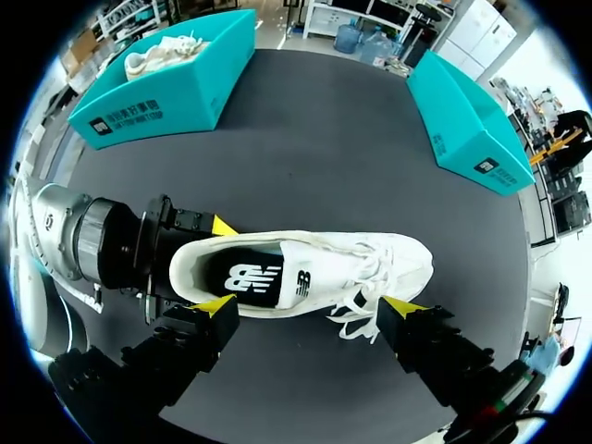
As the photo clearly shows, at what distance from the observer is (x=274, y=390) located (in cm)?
19.5

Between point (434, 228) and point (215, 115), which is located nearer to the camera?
point (215, 115)

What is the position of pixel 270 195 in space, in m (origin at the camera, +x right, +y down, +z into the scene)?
(-0.051, -0.043, 0.253)

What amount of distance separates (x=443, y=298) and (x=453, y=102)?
0.370m

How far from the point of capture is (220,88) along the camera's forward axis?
232mm

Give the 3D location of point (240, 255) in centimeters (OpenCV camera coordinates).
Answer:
(-7.3, 3.0, 19.6)

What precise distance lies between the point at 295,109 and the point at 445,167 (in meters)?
0.317

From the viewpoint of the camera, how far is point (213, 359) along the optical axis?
6.5 cm

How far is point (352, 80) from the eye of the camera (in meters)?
0.342

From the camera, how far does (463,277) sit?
0.279m

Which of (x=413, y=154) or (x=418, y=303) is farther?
(x=413, y=154)

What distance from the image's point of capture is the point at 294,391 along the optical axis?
0.652 ft

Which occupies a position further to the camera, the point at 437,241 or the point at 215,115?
the point at 437,241

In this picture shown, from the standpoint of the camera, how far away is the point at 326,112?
0.302 meters

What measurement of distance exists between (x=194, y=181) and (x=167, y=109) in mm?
130

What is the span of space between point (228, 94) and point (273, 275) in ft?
1.057

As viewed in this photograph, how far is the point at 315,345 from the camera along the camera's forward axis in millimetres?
220
